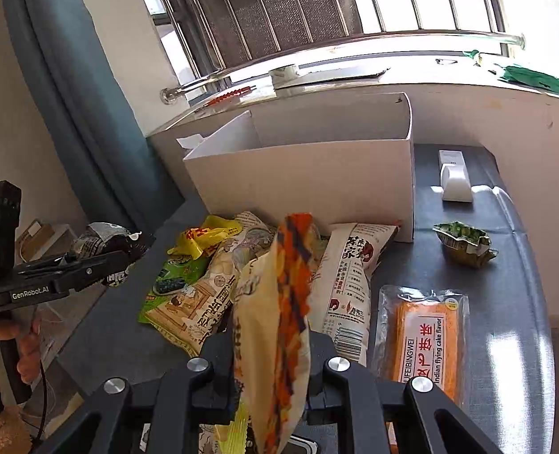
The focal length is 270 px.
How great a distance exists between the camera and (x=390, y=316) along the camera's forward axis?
0.22 meters

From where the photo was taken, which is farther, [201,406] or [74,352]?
[74,352]

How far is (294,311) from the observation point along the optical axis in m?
0.07

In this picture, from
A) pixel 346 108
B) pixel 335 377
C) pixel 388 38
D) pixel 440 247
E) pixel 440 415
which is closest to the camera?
pixel 440 415

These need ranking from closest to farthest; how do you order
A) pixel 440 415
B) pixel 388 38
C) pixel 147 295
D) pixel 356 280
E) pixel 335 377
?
pixel 440 415
pixel 335 377
pixel 356 280
pixel 147 295
pixel 388 38

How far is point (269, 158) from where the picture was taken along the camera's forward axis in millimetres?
289

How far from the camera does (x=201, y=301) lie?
0.24 metres

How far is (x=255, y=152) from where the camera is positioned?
29.1cm

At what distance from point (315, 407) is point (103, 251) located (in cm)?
22.5

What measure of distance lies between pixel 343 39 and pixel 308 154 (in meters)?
0.75

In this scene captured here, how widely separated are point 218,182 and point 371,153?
19.9 cm

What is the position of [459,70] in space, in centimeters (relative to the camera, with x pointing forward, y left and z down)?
(46.4, -43.0, -37.7)

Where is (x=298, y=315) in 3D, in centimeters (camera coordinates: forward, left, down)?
(6.8, -0.5, 2.3)

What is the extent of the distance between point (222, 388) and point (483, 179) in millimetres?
432

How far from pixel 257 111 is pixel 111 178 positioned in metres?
0.50

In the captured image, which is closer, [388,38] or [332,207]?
[332,207]

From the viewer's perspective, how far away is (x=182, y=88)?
88.5cm

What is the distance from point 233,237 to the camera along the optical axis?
296mm

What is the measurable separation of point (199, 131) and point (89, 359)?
0.58 meters

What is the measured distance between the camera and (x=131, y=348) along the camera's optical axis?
264 millimetres

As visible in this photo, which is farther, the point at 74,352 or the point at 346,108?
the point at 346,108

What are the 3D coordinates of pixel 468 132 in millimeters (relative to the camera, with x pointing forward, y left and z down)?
(404, -358, -183)

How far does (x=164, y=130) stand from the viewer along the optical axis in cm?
70.7
